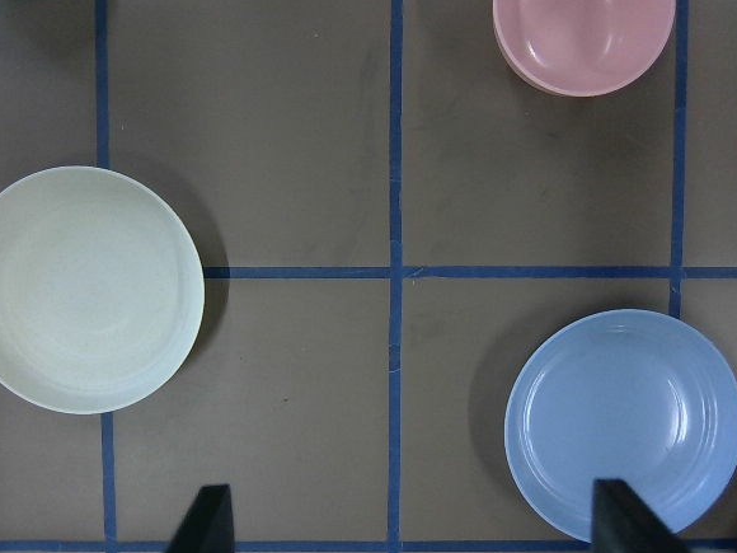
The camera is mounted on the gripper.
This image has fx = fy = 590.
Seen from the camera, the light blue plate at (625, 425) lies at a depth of 51.0 centimeters.
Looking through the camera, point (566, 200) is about 50.2 centimeters away.
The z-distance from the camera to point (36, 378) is 48.9 centimeters.
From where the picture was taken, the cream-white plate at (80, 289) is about 49.3 centimeters away.
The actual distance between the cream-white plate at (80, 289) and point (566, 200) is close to 41.5 centimeters.
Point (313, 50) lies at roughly 49.2 centimeters from the camera.
